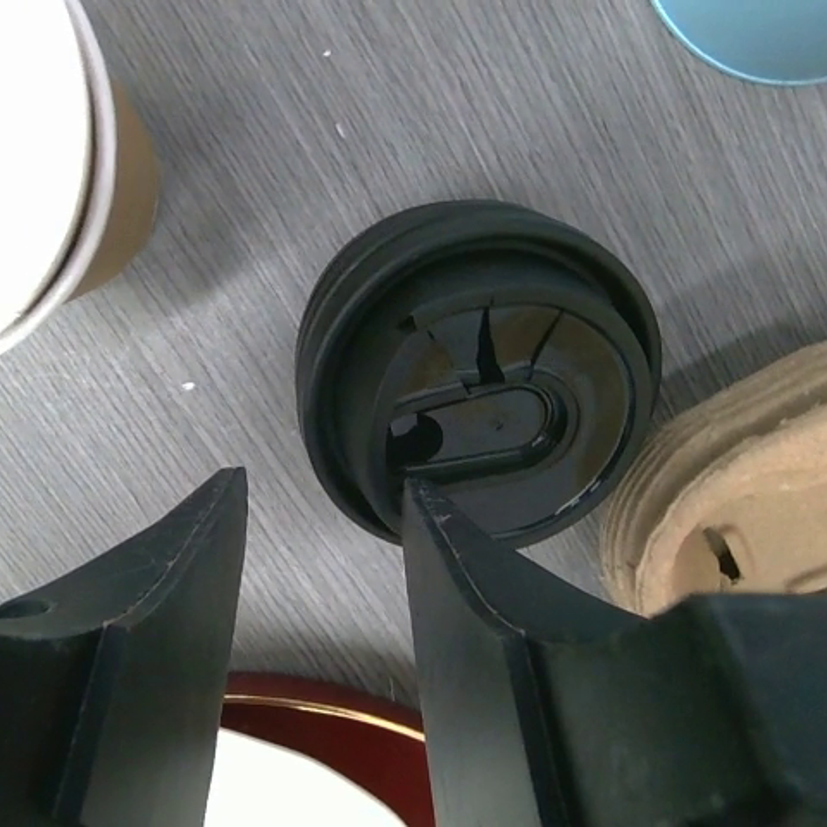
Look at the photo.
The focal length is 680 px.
Q: Which side would I find the blue cup @ (765, 42) on relative to my fingers, left or right?
A: right
Q: After a 220 millimetres push forward along its pointing axis, is the end effector still shy of the blue cup @ (765, 42)? Return a boolean.
A: false
